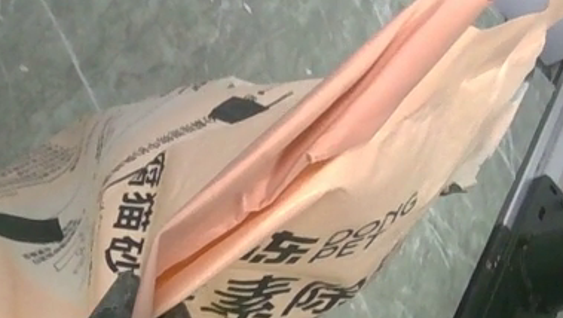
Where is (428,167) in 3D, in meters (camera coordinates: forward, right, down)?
(0.148, 0.031, 0.002)

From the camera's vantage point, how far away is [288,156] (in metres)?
0.122

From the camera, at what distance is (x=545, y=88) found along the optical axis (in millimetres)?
714

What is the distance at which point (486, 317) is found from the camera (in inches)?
20.66

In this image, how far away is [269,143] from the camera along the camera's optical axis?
4.68 inches

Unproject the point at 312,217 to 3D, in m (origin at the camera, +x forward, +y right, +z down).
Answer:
(0.131, 0.006, 0.012)

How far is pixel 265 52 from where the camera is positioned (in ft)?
1.611

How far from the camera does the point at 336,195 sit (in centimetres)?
12.9

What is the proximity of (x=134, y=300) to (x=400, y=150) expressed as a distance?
0.062m

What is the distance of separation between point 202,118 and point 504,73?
7.2 centimetres

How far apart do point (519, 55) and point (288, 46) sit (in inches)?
13.91

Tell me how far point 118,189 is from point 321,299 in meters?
0.059

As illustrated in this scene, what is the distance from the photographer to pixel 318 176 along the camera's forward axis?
0.400ft

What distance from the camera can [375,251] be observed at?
0.154 metres

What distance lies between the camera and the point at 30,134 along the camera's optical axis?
0.357m

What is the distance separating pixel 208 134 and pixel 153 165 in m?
0.016

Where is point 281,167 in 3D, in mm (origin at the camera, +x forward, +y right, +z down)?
(121, -1, 2)
